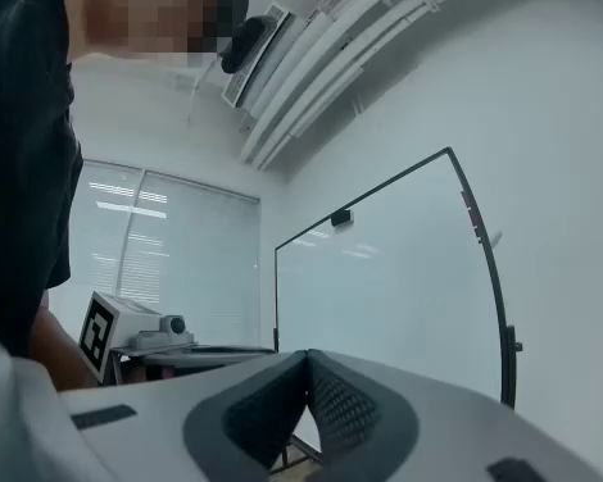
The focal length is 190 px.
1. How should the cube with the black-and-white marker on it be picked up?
Hold it by its edges so the printed marker doesn't get smudged or covered.
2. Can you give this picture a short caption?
A gripper's view of a room with a person standing at the left and a large framed whiteboard against a pale wall.
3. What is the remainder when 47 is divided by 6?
The remainder is 5, because 6 times 7 is 42 and 47 minus 42 is 5.
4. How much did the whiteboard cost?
I can't tell from the photo.
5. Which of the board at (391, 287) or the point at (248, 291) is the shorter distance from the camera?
the board at (391, 287)
